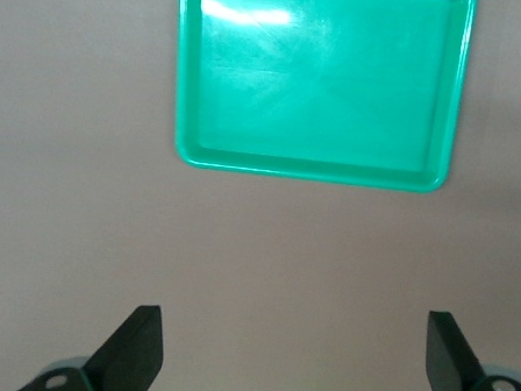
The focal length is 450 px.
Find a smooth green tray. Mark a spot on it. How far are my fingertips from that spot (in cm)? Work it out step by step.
Where the fingertips would meet: at (295, 337), depth ~ 16.4 cm
Smooth green tray: at (321, 71), depth ~ 55.3 cm
Forward = object depth - fingertip depth = 55.3 - 16.4 = 38.9 cm
Right of the fingertips ~ 0.8 cm
Down from the fingertips ~ -17.9 cm
Straight-line distance = sqrt(forward**2 + right**2 + down**2) = sqrt(38.9**2 + 0.8**2 + (-17.9)**2) = 42.8 cm
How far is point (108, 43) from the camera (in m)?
0.56
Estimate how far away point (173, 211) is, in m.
0.61
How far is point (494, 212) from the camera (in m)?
0.59
